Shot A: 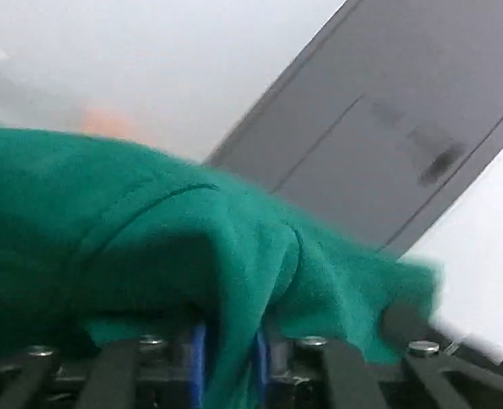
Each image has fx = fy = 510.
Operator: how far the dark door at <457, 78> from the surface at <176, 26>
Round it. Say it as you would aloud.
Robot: One hundred four centimetres.
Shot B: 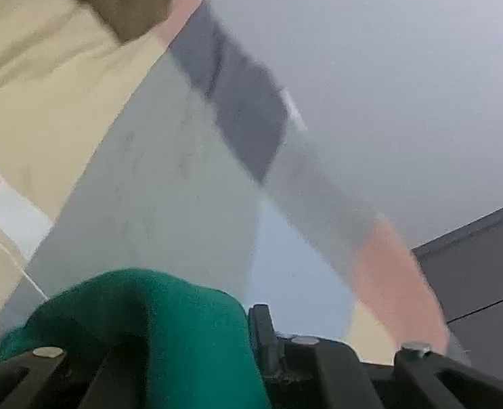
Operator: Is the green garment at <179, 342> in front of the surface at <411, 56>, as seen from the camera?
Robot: Yes.
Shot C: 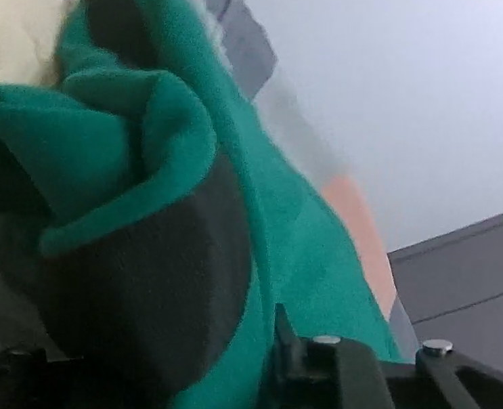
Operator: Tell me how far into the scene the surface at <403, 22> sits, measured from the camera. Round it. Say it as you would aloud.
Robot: One hundred fifty-eight centimetres.
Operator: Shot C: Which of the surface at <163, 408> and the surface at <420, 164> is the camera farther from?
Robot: The surface at <420, 164>.
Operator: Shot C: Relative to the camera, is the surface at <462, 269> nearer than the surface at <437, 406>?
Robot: No.
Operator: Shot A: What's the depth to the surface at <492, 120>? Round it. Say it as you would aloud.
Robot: One hundred forty-eight centimetres.
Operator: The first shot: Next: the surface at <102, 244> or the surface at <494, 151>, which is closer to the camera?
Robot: The surface at <102, 244>.
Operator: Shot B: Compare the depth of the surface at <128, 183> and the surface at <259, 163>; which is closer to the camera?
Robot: The surface at <128, 183>.
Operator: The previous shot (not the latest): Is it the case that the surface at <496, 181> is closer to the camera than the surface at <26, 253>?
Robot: No.
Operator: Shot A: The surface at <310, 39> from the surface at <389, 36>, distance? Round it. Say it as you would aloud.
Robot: Forty centimetres.
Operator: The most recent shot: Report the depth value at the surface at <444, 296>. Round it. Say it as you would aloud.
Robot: One hundred eighty-two centimetres.
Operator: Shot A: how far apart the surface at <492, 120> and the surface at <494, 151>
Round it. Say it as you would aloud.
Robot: Eleven centimetres.
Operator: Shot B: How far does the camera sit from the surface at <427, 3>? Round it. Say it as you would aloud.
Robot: One hundred forty-two centimetres.
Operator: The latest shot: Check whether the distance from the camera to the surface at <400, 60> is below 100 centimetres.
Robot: No.
